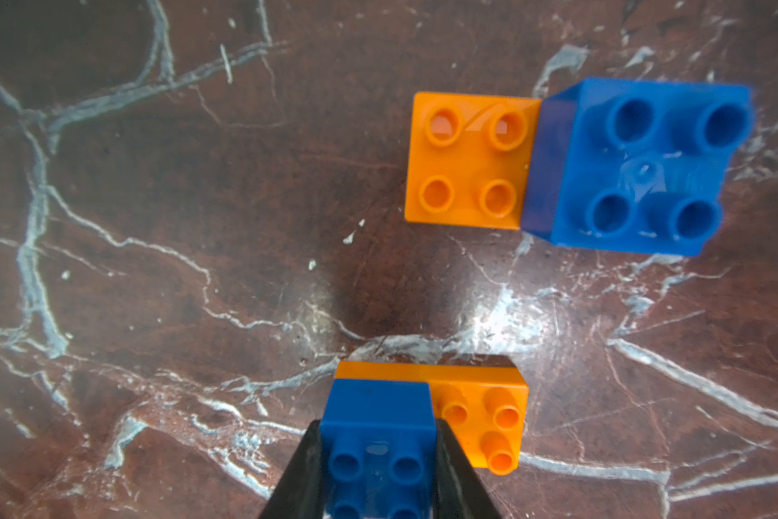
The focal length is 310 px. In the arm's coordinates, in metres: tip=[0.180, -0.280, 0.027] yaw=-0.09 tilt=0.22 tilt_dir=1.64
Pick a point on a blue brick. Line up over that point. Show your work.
Blue brick: at (378, 463)
Spot straight below the gripper: (376, 432)
Gap right in the image ≈ 0.001 m
Gap up in the image ≈ 0.002 m
Image right, in the arm's axes = (cos(yaw), sin(yaw)) = (cos(-0.09), sin(-0.09)) = (0.996, -0.090)
Image up, in the arm's axes = (-sin(yaw), cos(yaw)) = (0.090, 0.996)
Move = gap right × image right + gap up × image up = 0.001 × (0.996, -0.090) + 0.002 × (0.090, 0.996) = (0.001, 0.002) m
New position = tip + move = (0.180, -0.280) + (0.001, 0.002) = (0.181, -0.278) m
Distance to move = √(0.001² + 0.002²) = 0.002 m
Lined up before the move (within 0.02 m)? 0.002 < 0.02, so yes
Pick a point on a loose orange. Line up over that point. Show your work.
Loose orange: at (465, 158)
Spot straight below the gripper: (376, 432)
Gap right in the image ≈ 0.023 m
Gap up in the image ≈ 0.076 m
Image right, in the arm's axes = (cos(yaw), sin(yaw)) = (cos(-0.09), sin(-0.09)) = (0.996, -0.090)
Image up, in the arm's axes = (-sin(yaw), cos(yaw)) = (0.090, 0.996)
Move = gap right × image right + gap up × image up = 0.023 × (0.996, -0.090) + 0.076 × (0.090, 0.996) = (0.030, 0.074) m
New position = tip + move = (0.180, -0.280) + (0.030, 0.074) = (0.210, -0.206) m
Distance to move = √(0.030² + 0.074²) = 0.080 m
Lined up before the move (within 0.02 m)? 0.080 ≥ 0.02, so no
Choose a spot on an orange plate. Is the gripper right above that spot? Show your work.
Orange plate: at (485, 402)
Spot straight below the gripper: (376, 432)
Gap right in the image ≈ 0.034 m
Gap up in the image ≈ 0.007 m
Image right, in the arm's axes = (cos(yaw), sin(yaw)) = (cos(-0.09), sin(-0.09)) = (0.996, -0.090)
Image up, in the arm's axes = (-sin(yaw), cos(yaw)) = (0.090, 0.996)
Move = gap right × image right + gap up × image up = 0.034 × (0.996, -0.090) + 0.007 × (0.090, 0.996) = (0.034, 0.004) m
New position = tip + move = (0.180, -0.280) + (0.034, 0.004) = (0.214, -0.276) m
Distance to move = √(0.034² + 0.004²) = 0.034 m
Lined up (within 0.02 m)? 0.034 ≥ 0.02, so no
